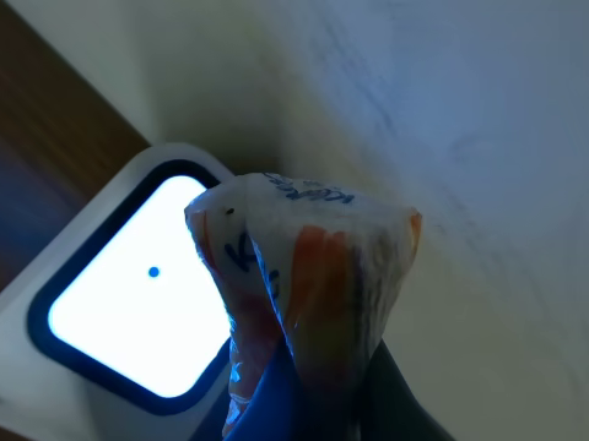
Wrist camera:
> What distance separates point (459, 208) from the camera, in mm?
Approximately 184 mm.
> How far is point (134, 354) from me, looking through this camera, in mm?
Approximately 151 mm.
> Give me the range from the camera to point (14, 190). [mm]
Approximately 200 mm.
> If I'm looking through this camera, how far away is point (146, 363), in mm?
Approximately 153 mm.
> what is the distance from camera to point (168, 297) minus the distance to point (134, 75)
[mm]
Approximately -52 mm.
